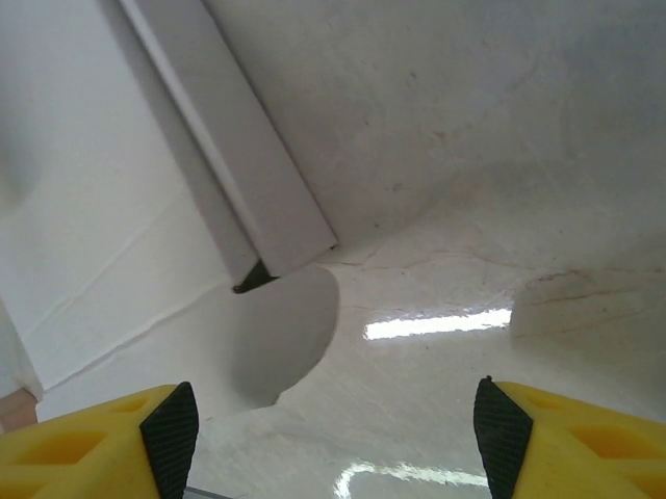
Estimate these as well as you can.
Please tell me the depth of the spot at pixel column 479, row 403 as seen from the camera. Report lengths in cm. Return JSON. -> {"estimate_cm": 9.0}
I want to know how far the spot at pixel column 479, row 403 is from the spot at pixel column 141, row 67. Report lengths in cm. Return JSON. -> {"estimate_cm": 11.6}
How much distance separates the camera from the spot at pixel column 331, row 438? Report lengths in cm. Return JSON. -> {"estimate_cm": 15.8}
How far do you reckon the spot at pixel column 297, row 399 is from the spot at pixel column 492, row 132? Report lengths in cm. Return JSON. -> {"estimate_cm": 12.1}
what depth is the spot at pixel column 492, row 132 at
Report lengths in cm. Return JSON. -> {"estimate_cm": 9.1}
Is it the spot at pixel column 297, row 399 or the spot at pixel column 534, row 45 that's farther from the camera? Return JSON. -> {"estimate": "spot at pixel column 297, row 399"}
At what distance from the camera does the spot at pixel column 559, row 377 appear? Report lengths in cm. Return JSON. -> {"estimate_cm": 10.1}
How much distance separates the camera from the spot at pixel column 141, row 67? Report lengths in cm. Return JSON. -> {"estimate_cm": 10.4}
